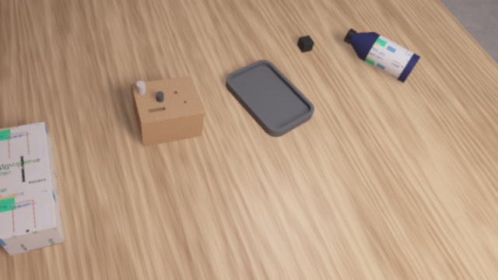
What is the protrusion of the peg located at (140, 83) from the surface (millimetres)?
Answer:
approx. 18 mm
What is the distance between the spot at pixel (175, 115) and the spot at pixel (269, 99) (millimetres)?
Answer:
approx. 198 mm
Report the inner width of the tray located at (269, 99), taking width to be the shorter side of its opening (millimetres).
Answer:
approx. 92 mm
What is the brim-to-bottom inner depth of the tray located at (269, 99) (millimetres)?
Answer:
approx. 10 mm
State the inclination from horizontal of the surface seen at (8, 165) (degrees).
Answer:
approx. 0°
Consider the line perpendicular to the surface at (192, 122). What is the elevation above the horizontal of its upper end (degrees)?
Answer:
approx. 0°
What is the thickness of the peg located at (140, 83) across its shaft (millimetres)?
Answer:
approx. 13 mm
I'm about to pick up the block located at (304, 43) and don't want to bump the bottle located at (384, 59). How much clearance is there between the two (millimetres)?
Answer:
approx. 64 mm
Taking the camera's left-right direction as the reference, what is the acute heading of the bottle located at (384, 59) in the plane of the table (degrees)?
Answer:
approx. 34°
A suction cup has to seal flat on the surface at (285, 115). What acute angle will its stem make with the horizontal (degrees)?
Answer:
approx. 90°
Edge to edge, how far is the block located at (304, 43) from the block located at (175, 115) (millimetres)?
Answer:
approx. 264 mm
